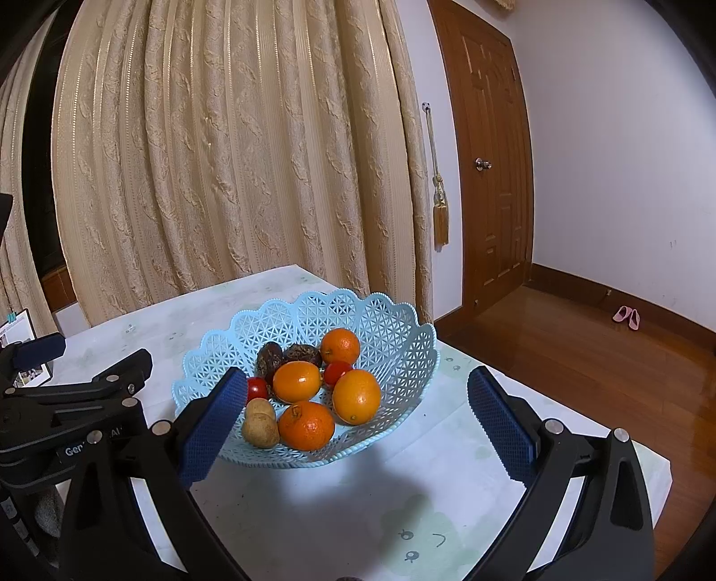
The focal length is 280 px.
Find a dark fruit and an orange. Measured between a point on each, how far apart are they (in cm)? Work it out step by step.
Dark fruit: pixel (299, 351), depth ≈ 25.2 cm
Orange: pixel (356, 392), depth ≈ 18.6 cm
Offset across the image ≈ 5.5 cm
Depth offset = 25.2 - 18.6 = 6.6 cm
Total distance = √(offset across the image² + depth offset²) = √(5.5² + 6.6²) = 8.6 cm
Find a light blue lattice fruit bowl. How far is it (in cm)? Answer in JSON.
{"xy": [398, 350], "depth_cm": 23.8}
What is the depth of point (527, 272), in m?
1.980
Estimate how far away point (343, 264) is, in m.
0.911
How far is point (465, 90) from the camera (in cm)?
111.2
